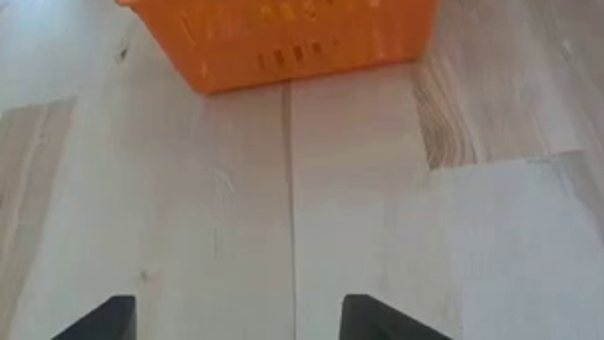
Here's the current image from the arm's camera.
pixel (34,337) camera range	19.9 cm
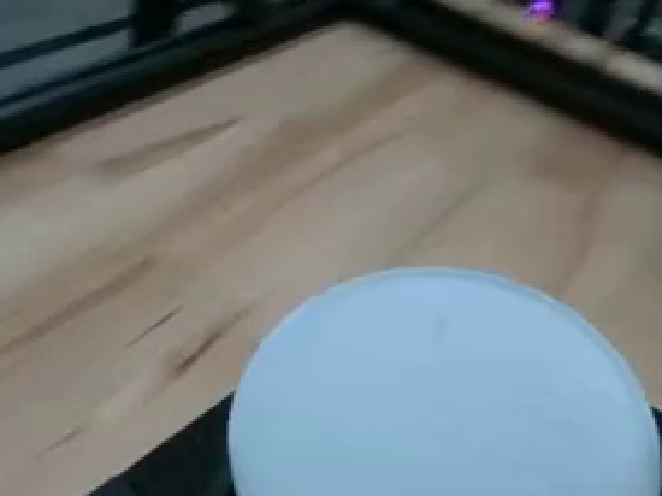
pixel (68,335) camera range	29.4 cm
